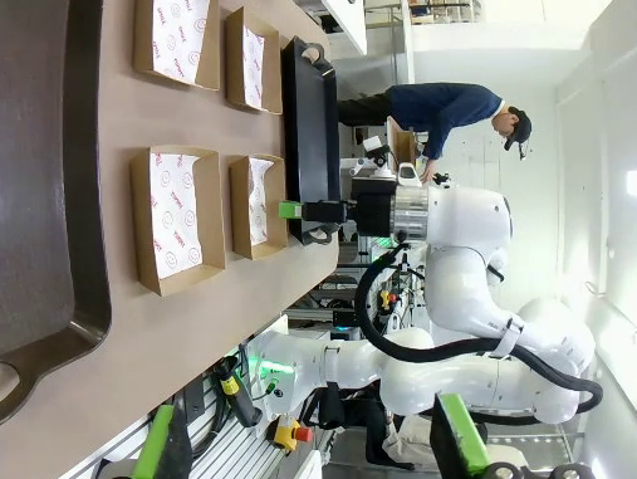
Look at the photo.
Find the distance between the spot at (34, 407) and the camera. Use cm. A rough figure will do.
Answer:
It's 29 centimetres away.
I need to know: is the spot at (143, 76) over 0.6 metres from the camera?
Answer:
no
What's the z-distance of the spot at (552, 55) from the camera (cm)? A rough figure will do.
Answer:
Estimated at 367 centimetres.
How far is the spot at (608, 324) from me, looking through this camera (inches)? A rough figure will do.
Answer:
127 inches.
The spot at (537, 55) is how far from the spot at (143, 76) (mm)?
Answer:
approx 4289 millimetres
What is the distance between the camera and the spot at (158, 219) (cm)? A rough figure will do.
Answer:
Close to 46 centimetres.
